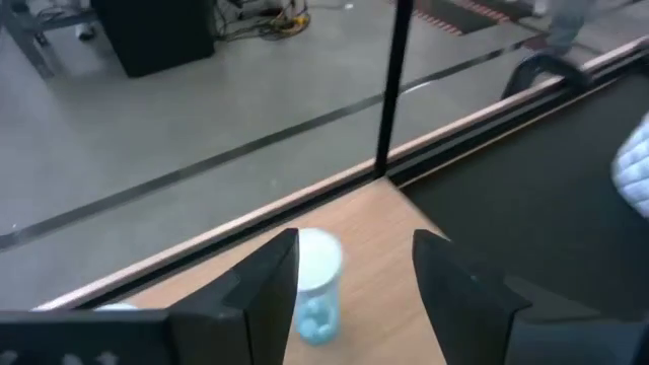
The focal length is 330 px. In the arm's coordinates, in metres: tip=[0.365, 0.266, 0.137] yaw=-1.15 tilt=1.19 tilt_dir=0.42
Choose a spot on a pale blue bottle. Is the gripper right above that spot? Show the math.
Pale blue bottle: pixel (316, 284)
Where the gripper would land: (344, 340)
Error right in the picture ≈ -0.014 m
Error up in the picture ≈ -0.005 m (as if seen from straight overhead; perspective puts the point's pixel above the landing spot)
Picture right, in the arm's axes = (cos(yaw), sin(yaw)) = (cos(-1.15), sin(-1.15)) = (0.408, -0.913)
Picture up, in the arm's axes = (-sin(yaw), cos(yaw)) = (0.913, 0.408)
Move = error right * picture right + error up * picture up = -0.014 * (0.408, -0.913) + (-0.005) * (0.913, 0.408) = (-0.010, 0.011) m
Goal = tip + move = (0.365, 0.266) + (-0.010, 0.011) = (0.355, 0.277) m
Distance to move = sqrt((-0.010)^2 + 0.011^2) = 0.015 m
Lined up (within 0.02 m)? 0.015 < 0.02, so yes
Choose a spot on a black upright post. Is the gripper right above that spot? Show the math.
Black upright post: pixel (395, 81)
Where the gripper would land: (344, 340)
Error right in the picture ≈ 0.026 m
Error up in the picture ≈ 0.105 m
Picture right, in the arm's axes = (cos(yaw), sin(yaw)) = (cos(-1.15), sin(-1.15)) = (0.408, -0.913)
Picture up, in the arm's axes = (-sin(yaw), cos(yaw)) = (0.913, 0.408)
Move = error right * picture right + error up * picture up = 0.026 * (0.408, -0.913) + 0.105 * (0.913, 0.408) = (0.106, 0.019) m
Goal = tip + move = (0.365, 0.266) + (0.106, 0.019) = (0.471, 0.285) m
Distance to move = sqrt(0.106^2 + 0.019^2) = 0.108 m
Lined up (within 0.02 m)? 0.108 >= 0.02, so no
